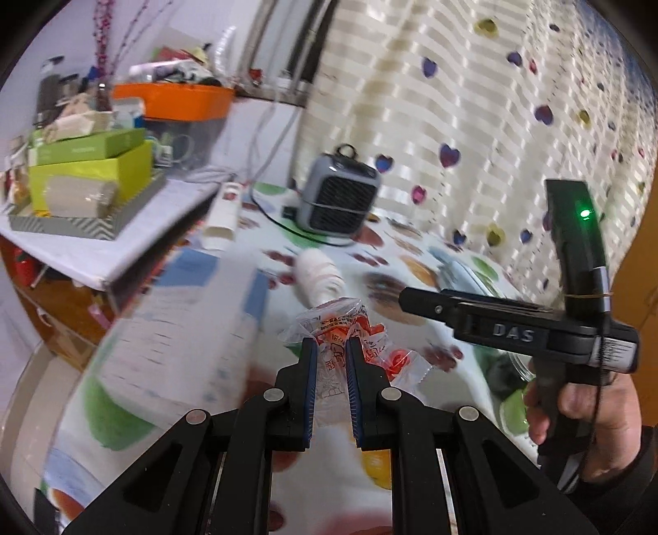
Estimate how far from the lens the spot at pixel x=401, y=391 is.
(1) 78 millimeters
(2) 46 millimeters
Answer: 1
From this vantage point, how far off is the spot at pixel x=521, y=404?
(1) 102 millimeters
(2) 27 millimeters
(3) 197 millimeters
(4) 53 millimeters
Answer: 3
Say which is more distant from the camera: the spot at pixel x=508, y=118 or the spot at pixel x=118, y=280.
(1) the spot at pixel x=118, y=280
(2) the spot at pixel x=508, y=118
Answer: 2
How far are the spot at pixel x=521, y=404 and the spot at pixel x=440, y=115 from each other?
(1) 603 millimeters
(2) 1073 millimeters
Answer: 1
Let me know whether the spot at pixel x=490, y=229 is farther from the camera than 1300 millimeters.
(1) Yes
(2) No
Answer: 2
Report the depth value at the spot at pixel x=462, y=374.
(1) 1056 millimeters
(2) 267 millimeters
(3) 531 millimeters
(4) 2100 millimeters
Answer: 2
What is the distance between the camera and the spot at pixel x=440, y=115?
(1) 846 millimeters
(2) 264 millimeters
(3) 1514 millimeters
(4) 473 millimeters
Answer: 4
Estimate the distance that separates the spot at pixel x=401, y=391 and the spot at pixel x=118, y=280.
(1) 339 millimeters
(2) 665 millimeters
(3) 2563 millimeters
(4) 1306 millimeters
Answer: 1
